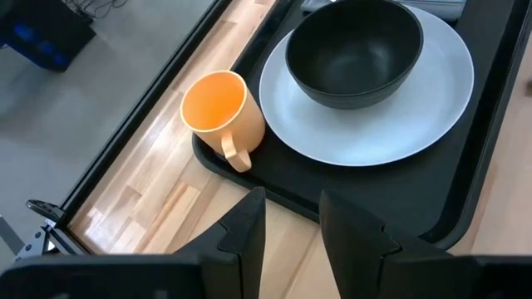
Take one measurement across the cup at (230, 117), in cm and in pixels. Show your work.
Physical size ≈ 11.2 cm
Edges: (195, 82), (258, 145)
Apparent size = √((258 − 195)² + (145 − 82)²) = 89 px
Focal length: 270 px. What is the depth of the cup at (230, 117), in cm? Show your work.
Distance = focal length × physical size ÷ apparent size = 270 × 11.2 ÷ 89 = 34.0 cm
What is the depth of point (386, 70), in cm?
34.4
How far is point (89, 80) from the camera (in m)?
2.13
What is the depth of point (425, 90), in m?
0.33
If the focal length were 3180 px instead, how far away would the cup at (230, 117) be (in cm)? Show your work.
Distance = focal length × physical size ÷ apparent size = 3180 × 11.2 ÷ 89 = 400.2 cm
